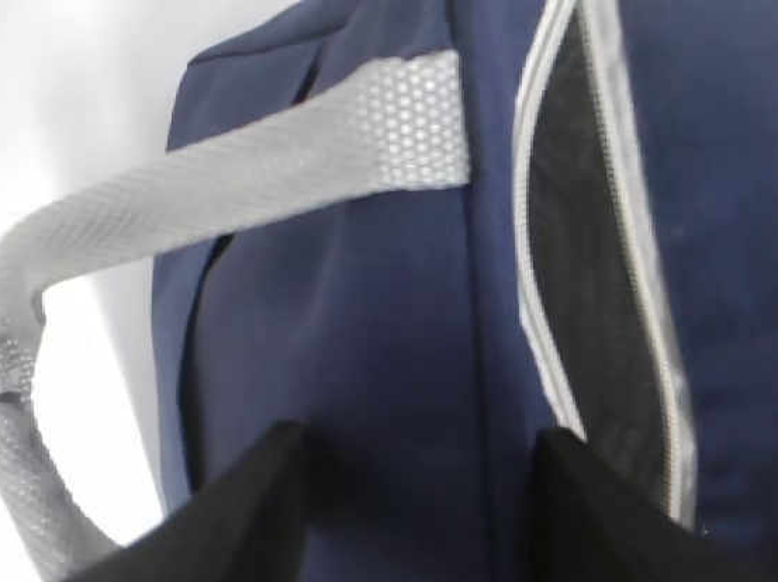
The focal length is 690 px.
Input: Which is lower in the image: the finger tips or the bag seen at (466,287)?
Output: The finger tips are lower in the image.
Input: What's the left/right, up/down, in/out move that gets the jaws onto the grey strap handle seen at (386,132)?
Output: It needs 0.007 m left, 0.065 m up and 0.004 m forward.
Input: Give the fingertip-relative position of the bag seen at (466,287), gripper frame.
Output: 0.005 m right, 0.044 m up and 0.004 m back, relative to the hand.
